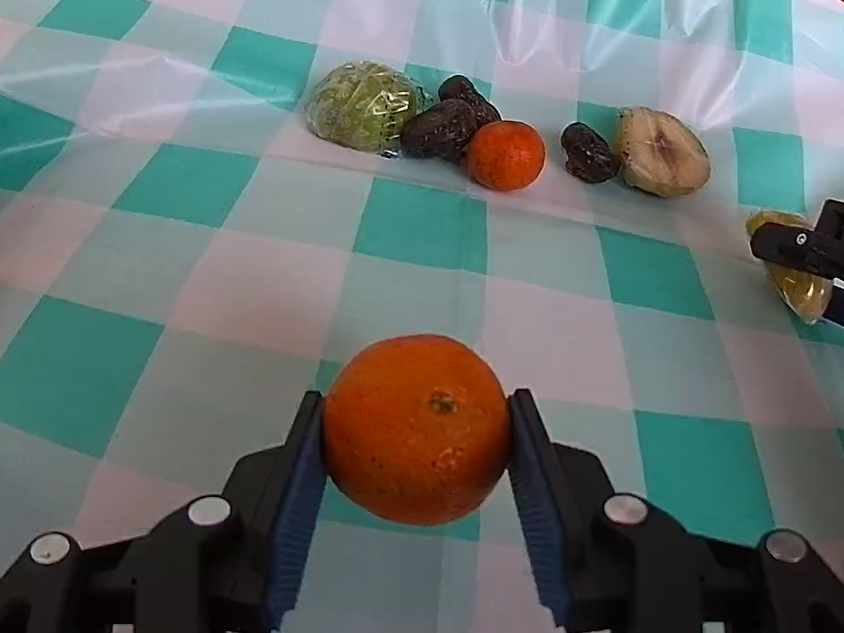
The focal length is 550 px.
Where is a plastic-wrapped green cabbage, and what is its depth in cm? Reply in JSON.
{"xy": [360, 105], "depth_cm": 27.4}
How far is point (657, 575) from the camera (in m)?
0.060
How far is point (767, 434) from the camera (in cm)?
18.8
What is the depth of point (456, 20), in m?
0.329
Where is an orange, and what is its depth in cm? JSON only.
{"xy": [415, 416], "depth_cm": 10.3}
